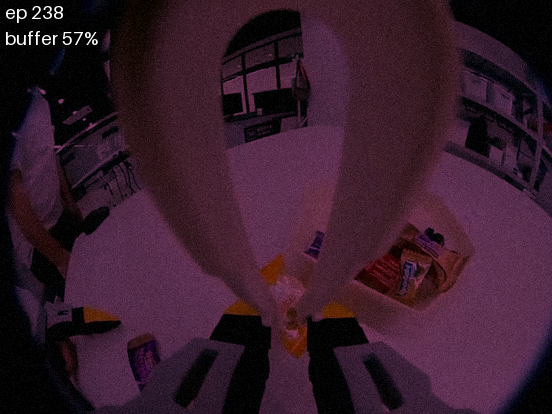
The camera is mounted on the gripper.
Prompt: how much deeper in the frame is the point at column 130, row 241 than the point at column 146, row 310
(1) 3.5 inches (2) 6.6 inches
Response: (1) 3.5 inches

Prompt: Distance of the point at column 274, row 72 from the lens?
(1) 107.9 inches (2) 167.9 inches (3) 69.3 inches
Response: (1) 107.9 inches

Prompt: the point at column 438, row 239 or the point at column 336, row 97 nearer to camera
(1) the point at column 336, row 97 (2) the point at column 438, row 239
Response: (2) the point at column 438, row 239

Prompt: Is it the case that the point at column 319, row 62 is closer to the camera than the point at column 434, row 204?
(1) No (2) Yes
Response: (1) No

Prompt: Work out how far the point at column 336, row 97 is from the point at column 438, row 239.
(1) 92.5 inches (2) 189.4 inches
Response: (1) 92.5 inches

